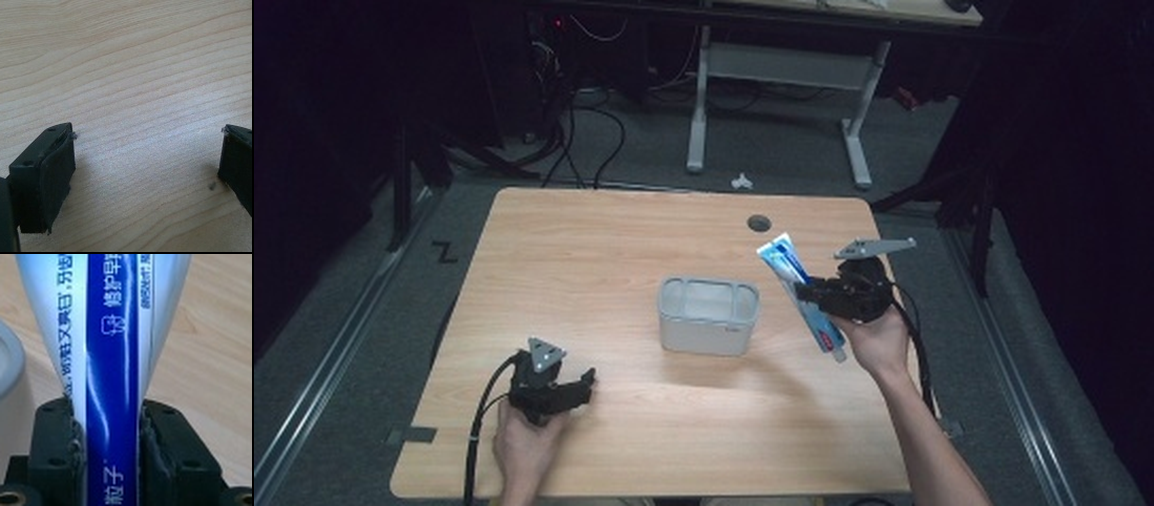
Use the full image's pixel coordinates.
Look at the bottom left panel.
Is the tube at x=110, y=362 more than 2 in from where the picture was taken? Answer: yes
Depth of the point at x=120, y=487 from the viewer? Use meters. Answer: The distance from the camera to the point at x=120, y=487 is 0.090 m.
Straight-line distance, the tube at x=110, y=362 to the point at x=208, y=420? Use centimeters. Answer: Taking depth into account, the tube at x=110, y=362 and the point at x=208, y=420 are 19.9 cm apart.
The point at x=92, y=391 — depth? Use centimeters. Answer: The range from the camera to the point at x=92, y=391 is 9.4 cm.
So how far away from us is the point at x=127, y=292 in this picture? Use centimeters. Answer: In camera coordinates, the point at x=127, y=292 has a depth of 9.6 cm.
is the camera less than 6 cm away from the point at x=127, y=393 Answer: no
